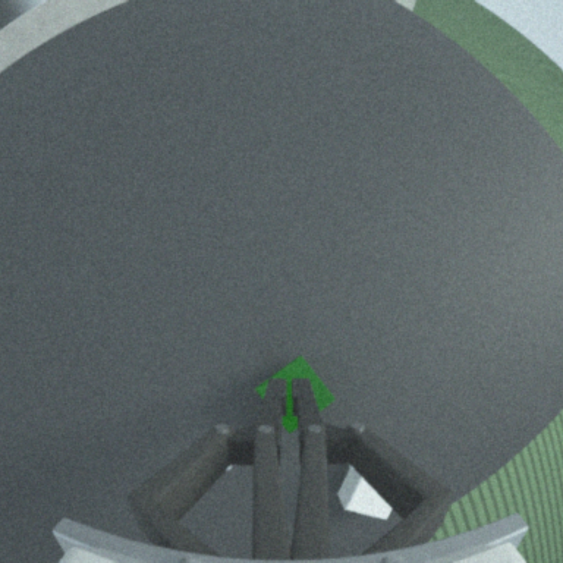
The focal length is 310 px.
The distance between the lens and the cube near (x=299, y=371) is 18.0 cm.
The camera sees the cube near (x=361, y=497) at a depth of 15.7 cm.
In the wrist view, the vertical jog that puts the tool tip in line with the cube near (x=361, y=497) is 8.2 cm down.
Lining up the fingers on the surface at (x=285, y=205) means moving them 0.3 cm left and 11.5 cm up.
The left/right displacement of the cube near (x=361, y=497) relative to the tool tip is 4.6 cm right.
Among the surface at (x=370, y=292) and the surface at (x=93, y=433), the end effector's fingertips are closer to the surface at (x=370, y=292).
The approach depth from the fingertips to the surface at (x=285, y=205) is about 10.9 cm.
